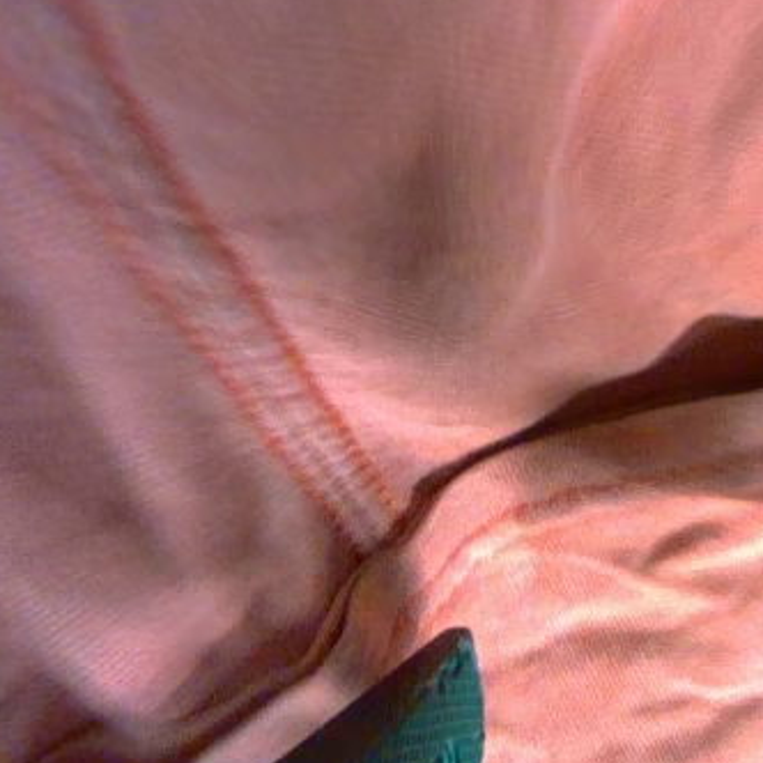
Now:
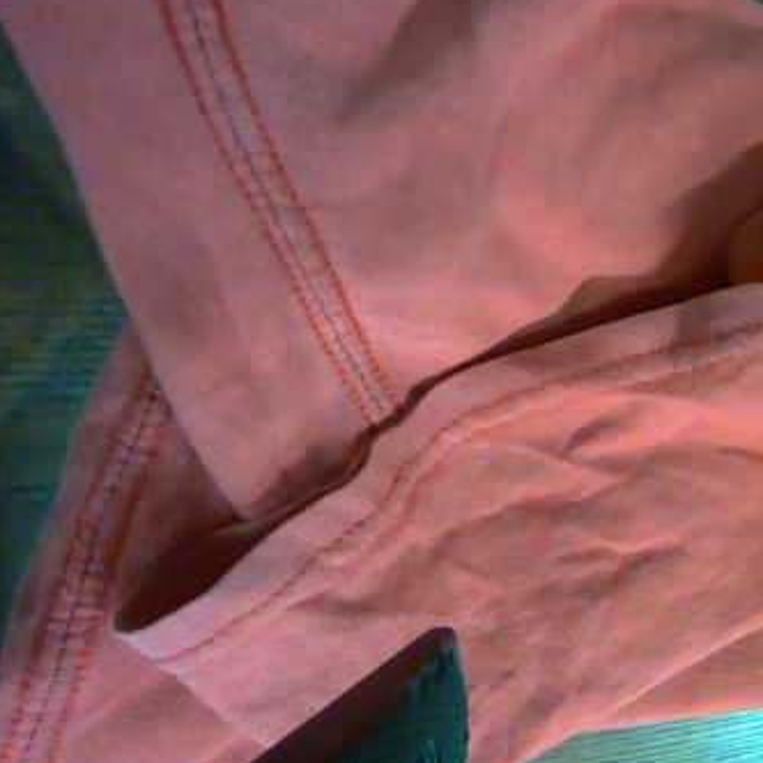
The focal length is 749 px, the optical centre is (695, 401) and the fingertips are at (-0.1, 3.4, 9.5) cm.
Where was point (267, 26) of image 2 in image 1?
out of view
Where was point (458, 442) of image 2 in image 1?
[488, 555]
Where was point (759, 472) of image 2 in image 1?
out of view
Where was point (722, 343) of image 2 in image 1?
out of view
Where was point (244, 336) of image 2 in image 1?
[119, 453]
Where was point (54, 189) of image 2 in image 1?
out of view
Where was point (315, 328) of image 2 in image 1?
[255, 420]
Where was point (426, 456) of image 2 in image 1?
[441, 583]
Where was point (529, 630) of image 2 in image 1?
out of view
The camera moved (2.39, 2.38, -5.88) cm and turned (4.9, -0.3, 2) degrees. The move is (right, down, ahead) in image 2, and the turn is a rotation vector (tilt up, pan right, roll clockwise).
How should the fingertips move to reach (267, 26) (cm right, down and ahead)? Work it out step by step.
Same point in image 1: out of view, so can't triangulate
Estimated depth ≈ 11.4 cm
Right of the camera = (x - centre x) * depth / focal length = (267 - 695) * 11.4 / 749 = -6.5 cm
Down from the camera = (y - centre y) * depth / focal length = (26 - 401) * 11.4 / 749 = -5.7 cm
Offset = (right, down, depth) - fingertips = (-6.5, -5.7, 11.4) - (-0.1, 3.4, 9.5) = (-6.4, -9.1, 1.9) cm
If I closed now, would that point be between the fingertips? no
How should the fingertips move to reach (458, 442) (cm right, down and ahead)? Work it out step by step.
Same point in image 1: (488, 555)
Lens distortion: small
Without the rotation = (488, 555) rotated by (-4.9, 0.3, -2) degrees = (494, 630)
Parallax in y = 630 - 442 = 188 px
Pixels from centre = 630 - 401 = 229 px
Depth = (focal length * move down - pixels from centre * move ahead) / parallax = (749 * 2.38 - 229 * (-5.88)) / 188 = (1782.62 - (-1346.52)) / 188 = 3129.14 / 188 = 16.6 cm
Right of the camera = (x - centre x) * depth / focal length = (458 - 695) * 16.6 / 749 = -5.3 cm
Down from the camera = (y - centre y) * depth / focal length = (442 - 401) * 16.6 / 749 = 0.9 cm
Offset = (right, down, depth) - fingertips = (-5.3, 0.9, 16.6) - (-0.1, 3.4, 9.5) = (-5.2, -2.5, 7.1) cm
If I closed now, would that point be between the fingertips? no
